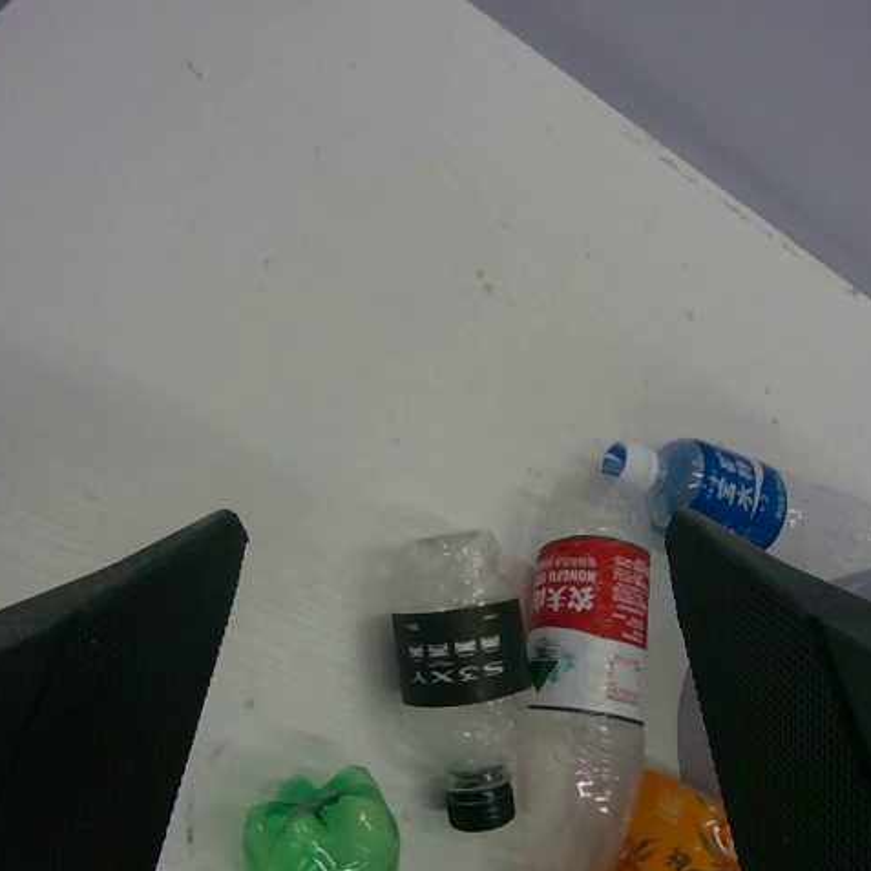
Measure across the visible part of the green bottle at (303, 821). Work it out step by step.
Physical size ≈ 5.8 cm
Opposite edges: (245, 821), (395, 821)
Size in the image = 395 − 245 = 150 px
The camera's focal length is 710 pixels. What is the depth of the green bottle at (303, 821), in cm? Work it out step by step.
Depth = focal length × physical size ÷ size in the image = 710 × 5.8 ÷ 150 = 27.5 cm
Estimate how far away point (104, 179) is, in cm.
36.8
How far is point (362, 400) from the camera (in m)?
0.398
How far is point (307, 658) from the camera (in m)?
0.340
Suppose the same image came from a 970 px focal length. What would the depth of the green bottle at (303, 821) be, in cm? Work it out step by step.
Depth = focal length × physical size ÷ size in the image = 970 × 5.8 ÷ 150 = 37.5 cm
